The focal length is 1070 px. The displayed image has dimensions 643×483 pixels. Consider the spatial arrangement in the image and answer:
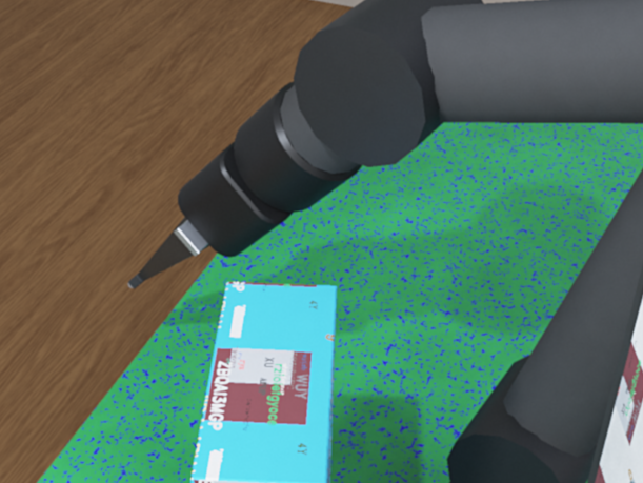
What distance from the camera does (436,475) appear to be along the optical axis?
30.49 inches

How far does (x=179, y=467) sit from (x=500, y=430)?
0.262 metres

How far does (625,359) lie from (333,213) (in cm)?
62.3

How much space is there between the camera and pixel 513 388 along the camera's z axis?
63.8 centimetres

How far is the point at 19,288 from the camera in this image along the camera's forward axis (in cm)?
237.9

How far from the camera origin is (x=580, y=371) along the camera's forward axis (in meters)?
0.580

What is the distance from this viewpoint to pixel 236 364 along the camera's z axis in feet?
1.801

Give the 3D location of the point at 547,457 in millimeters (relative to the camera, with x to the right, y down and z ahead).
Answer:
(130, 124, 615)

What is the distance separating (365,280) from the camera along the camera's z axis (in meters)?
0.956

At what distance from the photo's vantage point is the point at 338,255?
3.232ft

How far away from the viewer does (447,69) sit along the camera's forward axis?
52.7cm

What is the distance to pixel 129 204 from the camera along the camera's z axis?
265.2 centimetres

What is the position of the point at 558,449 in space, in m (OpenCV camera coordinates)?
(0.137, 0.121, 0.622)

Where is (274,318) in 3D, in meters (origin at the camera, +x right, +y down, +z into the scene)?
(-0.026, 0.042, 0.579)
